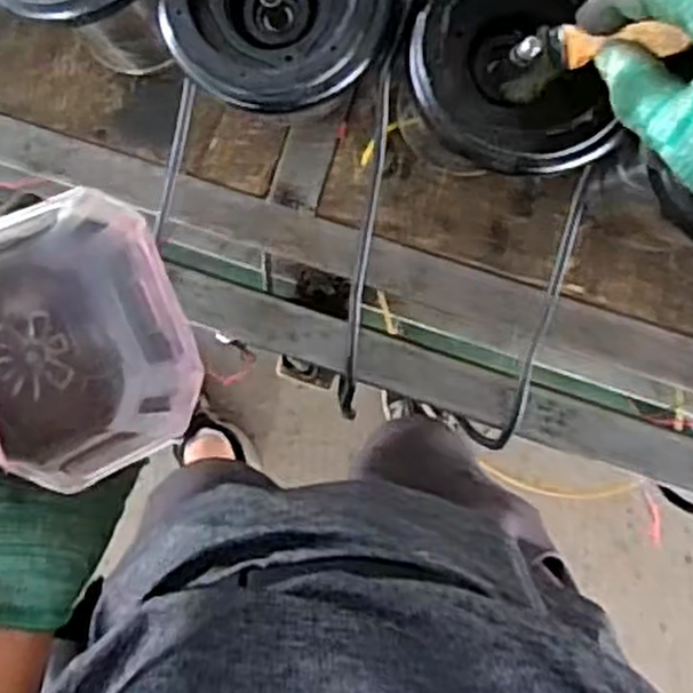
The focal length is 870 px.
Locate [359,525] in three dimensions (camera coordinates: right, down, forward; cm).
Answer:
(0.5, 9.2, 50.7)

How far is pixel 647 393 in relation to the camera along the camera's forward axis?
2.037ft

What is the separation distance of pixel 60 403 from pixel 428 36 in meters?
0.244

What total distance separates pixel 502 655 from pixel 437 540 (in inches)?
5.38

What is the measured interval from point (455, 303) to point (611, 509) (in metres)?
0.892

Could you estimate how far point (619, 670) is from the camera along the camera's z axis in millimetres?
452

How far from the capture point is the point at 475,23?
44.5cm

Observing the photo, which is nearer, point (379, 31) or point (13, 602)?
point (13, 602)

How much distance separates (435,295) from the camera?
0.596 meters

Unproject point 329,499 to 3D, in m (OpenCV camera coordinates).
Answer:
(-0.012, 0.085, 0.543)

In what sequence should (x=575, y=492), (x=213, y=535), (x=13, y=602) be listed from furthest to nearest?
1. (x=575, y=492)
2. (x=213, y=535)
3. (x=13, y=602)

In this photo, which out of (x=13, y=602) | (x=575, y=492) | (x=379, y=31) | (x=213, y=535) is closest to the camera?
(x=13, y=602)

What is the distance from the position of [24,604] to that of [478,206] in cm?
38.8

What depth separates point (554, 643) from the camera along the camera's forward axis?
0.444 meters

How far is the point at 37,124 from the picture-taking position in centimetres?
62.0

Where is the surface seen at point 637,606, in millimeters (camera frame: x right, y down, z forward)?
(417, 360, 1415)

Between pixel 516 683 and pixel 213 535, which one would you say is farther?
pixel 213 535

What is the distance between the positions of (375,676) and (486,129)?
24.7 centimetres

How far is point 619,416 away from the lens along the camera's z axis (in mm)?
626

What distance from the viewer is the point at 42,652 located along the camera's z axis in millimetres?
380

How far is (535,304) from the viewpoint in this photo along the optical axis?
594mm

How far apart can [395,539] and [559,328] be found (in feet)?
0.664
